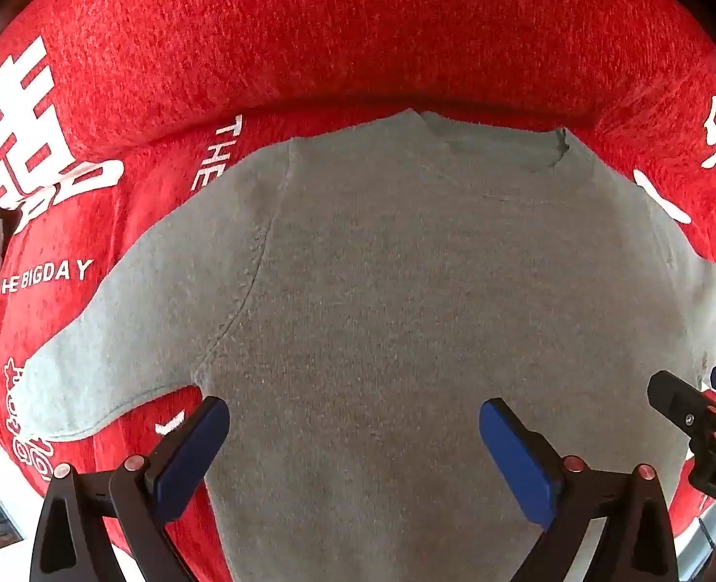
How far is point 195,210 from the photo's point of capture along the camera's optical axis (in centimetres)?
19.7

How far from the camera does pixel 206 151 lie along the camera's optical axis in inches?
8.70

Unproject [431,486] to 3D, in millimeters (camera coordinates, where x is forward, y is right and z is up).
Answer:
(141, 43, -110)

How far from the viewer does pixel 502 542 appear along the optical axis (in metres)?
0.122

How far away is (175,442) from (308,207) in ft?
0.506

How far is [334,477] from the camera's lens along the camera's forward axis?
146mm

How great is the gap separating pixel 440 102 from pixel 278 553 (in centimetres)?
33.3

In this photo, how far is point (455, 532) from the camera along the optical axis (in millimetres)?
129

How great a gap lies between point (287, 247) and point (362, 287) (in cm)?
5.3

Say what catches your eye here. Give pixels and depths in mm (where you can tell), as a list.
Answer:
- red plush cover (349, 43)
- small grey sweatshirt (398, 296): 168 mm

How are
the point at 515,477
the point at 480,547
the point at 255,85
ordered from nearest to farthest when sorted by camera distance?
the point at 515,477
the point at 480,547
the point at 255,85

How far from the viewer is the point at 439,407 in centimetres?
15.3

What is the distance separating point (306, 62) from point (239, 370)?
0.645ft

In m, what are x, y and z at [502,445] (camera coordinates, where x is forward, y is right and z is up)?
(0.084, 0.050, -0.052)

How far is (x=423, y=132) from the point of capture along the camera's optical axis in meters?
0.192

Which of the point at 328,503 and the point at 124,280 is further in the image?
the point at 124,280

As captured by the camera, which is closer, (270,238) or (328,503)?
(328,503)

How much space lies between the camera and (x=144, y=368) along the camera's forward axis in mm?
174
